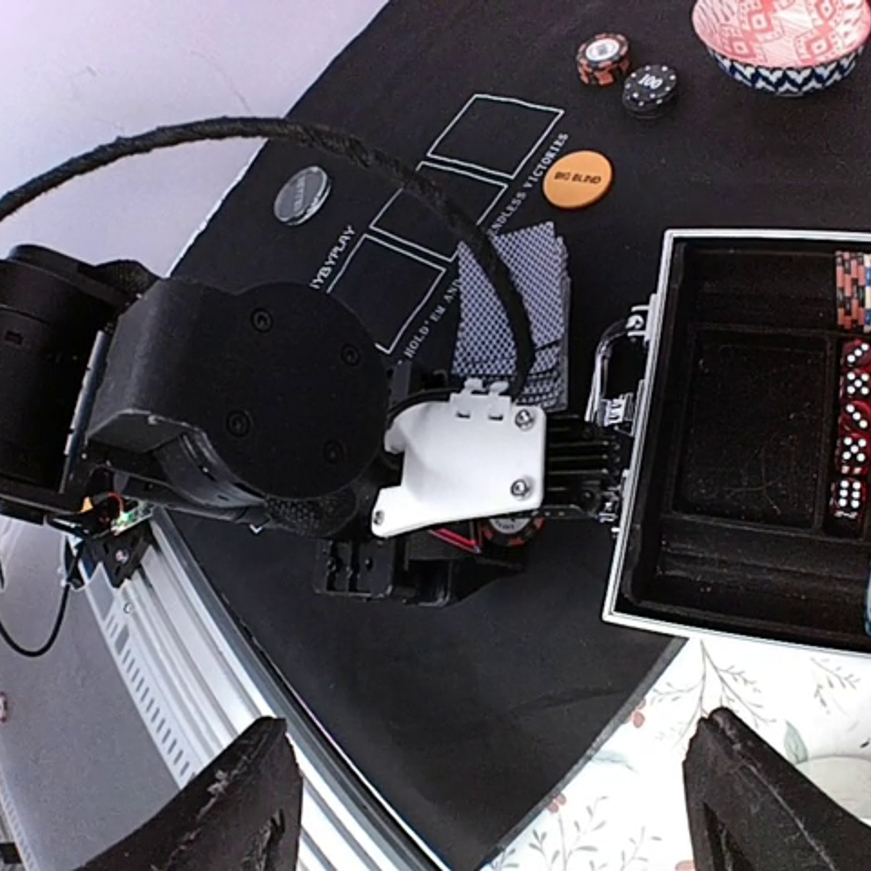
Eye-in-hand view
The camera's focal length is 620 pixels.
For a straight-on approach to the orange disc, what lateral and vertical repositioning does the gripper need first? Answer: 0.064 m right, 0.075 m up
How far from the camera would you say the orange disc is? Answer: 0.387 m
